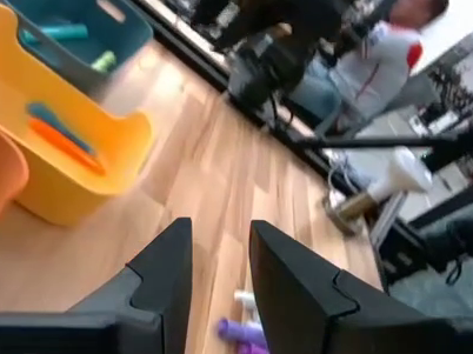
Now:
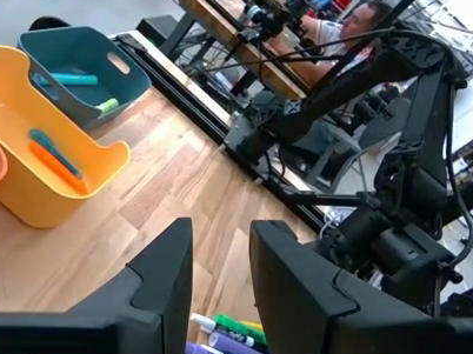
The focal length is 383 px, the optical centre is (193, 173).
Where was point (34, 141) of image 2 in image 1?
[35, 118]
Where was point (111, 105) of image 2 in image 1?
[108, 61]
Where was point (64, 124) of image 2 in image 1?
[68, 94]
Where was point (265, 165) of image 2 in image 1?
[270, 111]
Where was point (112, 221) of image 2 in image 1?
[136, 200]
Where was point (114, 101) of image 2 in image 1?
[111, 56]
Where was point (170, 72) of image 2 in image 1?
[158, 12]
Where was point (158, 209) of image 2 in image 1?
[178, 178]
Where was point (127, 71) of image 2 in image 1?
[123, 19]
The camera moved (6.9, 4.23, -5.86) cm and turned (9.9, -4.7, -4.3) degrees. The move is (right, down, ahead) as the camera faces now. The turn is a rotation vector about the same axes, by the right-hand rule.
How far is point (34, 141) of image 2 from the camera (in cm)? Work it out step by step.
Match in image 1: (35, 118)
Lens distortion: small
Corrected for the turn = (35, 118) rotated by (-9.9, 4.7, 4.3) degrees = (74, 175)
Disparity in x = 74 − 34 = 40 px
Pixels from centre = 74 − 193 = -119 px
Depth = (focal length × move right − pixels from centre × move ahead) / disparity = (383 × 6.9 − (-119) × (-5.86)) / 40 = (2642.7 − 697.34) / 40 = 1945.36 / 40 = 48.6 cm
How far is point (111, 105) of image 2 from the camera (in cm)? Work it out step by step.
Match in image 1: (108, 61)
Lens distortion: small
Corrected for the turn = (108, 61) rotated by (-9.9, 4.7, 4.3) degrees = (149, 126)
Disparity in x = 149 − 111 = 38 px
Pixels from centre = 149 − 193 = -44 px
Depth = (focal length × move right − pixels from centre × move ahead) / disparity = (383 × 6.9 − (-44) × (-5.86)) / 38 = (2642.7 − 257.84) / 38 = 2384.86 / 38 = 62.8 cm
